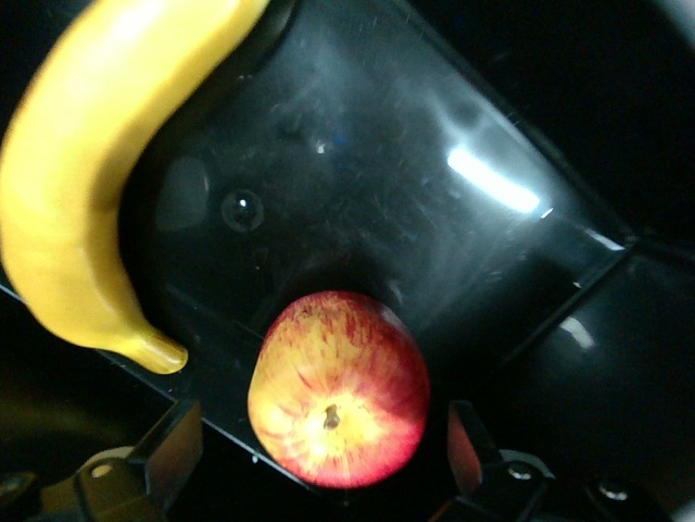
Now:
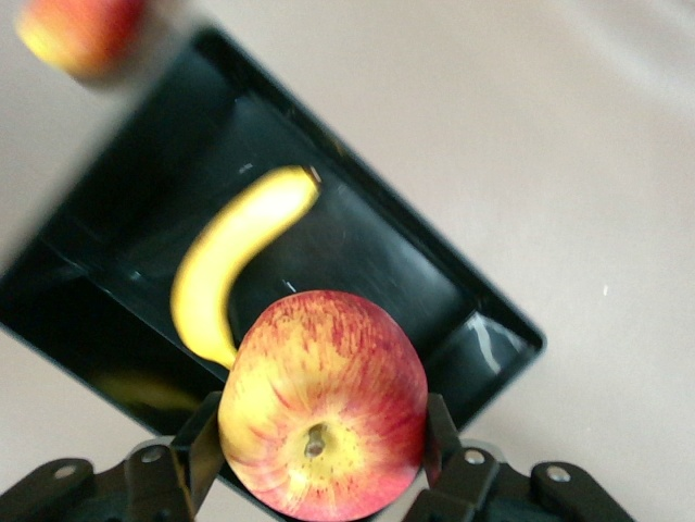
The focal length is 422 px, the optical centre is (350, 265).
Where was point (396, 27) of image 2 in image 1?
out of view
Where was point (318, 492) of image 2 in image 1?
moved
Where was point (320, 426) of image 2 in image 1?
moved
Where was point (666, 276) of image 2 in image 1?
out of view
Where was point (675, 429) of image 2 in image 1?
out of view
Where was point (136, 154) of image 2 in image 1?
out of view
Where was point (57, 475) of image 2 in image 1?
on the gripper
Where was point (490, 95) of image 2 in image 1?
out of view
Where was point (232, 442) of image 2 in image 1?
moved
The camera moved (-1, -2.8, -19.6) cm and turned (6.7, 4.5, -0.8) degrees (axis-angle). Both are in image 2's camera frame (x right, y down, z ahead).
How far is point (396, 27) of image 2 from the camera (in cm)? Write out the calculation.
Same point in image 1: out of view, so can't triangulate
Estimated depth ≈ 34.8 cm
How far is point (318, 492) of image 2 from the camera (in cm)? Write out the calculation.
Same point in image 1: it moved, so can't triangulate
Estimated depth ≈ 13.1 cm
